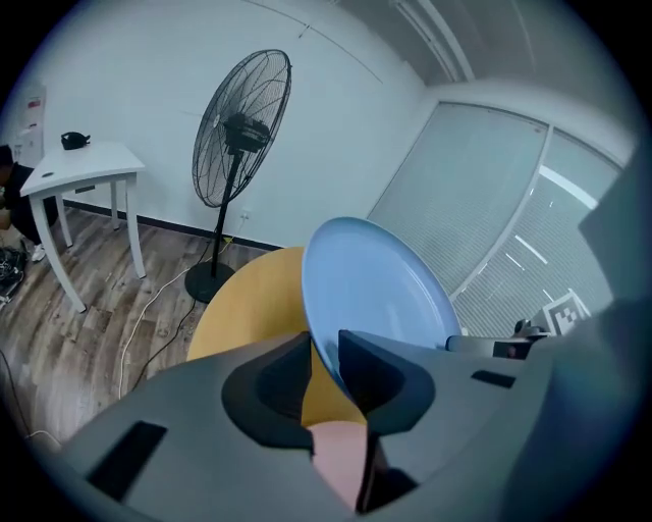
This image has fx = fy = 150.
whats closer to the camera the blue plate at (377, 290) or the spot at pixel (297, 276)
the blue plate at (377, 290)
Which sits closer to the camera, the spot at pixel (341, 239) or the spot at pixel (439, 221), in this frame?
the spot at pixel (341, 239)
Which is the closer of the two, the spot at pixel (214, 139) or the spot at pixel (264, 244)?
the spot at pixel (214, 139)
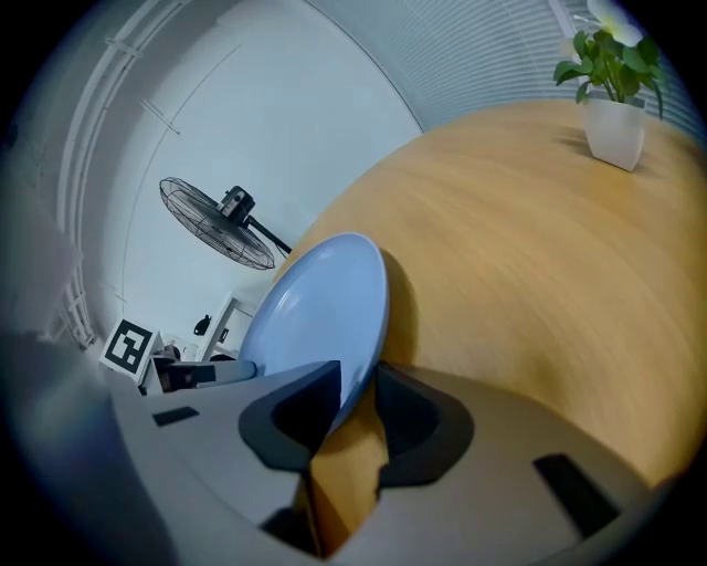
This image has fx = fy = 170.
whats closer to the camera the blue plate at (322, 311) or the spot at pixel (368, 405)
the spot at pixel (368, 405)
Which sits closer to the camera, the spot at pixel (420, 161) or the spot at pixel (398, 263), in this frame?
the spot at pixel (398, 263)
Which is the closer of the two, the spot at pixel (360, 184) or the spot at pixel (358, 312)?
the spot at pixel (358, 312)
